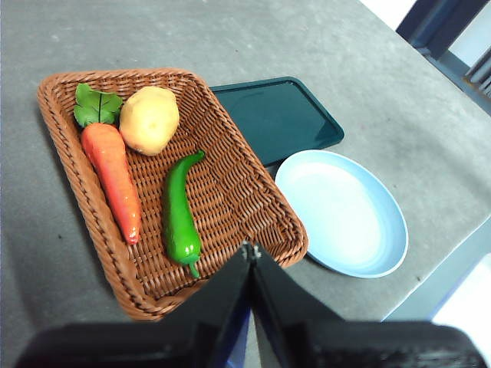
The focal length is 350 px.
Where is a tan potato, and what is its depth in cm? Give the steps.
Location: (149, 118)
Edges: (125, 102), (173, 134)
Span in the image = sqrt((173 - 125)^2 + (134 - 102)^2) = 58 px
Physical span: about 6.2 cm
Distance = focal length * physical span / span in the image = 350 * 6.2 / 58 = 37.4 cm
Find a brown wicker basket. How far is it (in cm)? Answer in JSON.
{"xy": [253, 199], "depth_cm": 40.2}
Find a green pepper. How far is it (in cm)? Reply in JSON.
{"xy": [180, 212], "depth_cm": 35.2}
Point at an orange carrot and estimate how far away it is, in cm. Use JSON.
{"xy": [112, 176], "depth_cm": 34.8}
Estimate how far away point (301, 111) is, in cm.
59.8
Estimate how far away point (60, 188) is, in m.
0.366
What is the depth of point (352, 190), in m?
0.530
